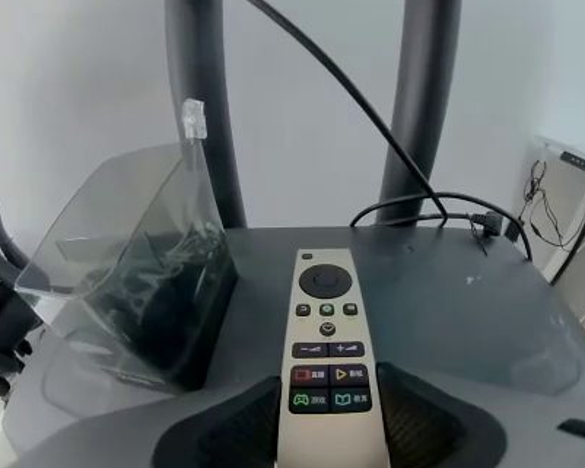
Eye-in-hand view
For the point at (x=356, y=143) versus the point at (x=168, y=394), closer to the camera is the point at (x=168, y=394).
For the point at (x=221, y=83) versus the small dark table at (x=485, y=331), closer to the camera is the small dark table at (x=485, y=331).
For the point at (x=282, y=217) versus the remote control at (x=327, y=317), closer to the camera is the remote control at (x=327, y=317).
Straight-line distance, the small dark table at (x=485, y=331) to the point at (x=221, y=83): 29.2 centimeters.
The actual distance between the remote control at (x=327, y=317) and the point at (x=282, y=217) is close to 18.1 centimeters.
